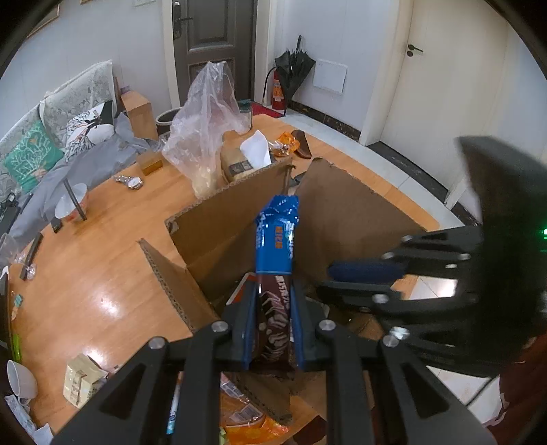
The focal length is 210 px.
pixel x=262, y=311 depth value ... 4 inches
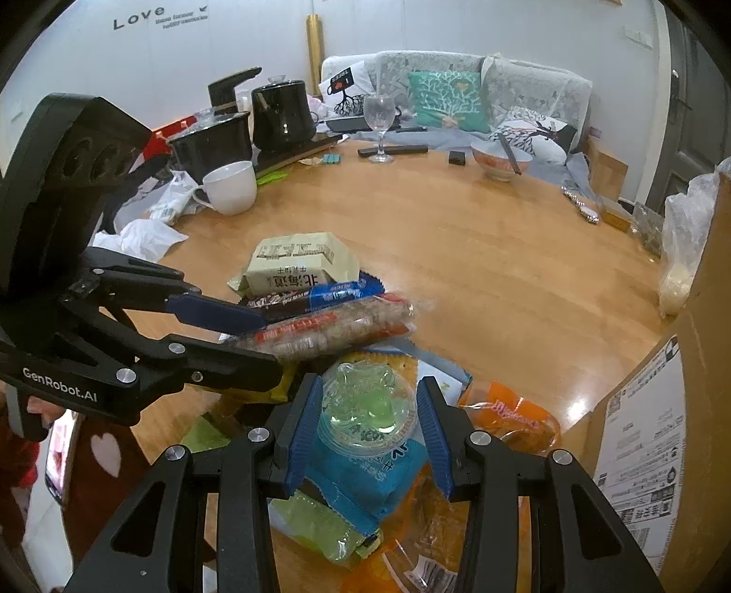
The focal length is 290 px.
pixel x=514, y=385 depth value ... 7 inches
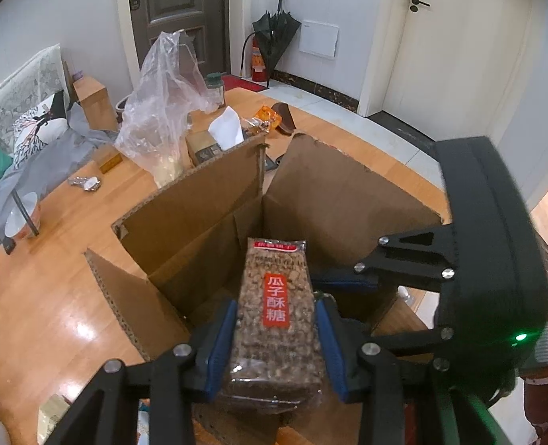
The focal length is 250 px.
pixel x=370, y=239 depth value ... 7 inches
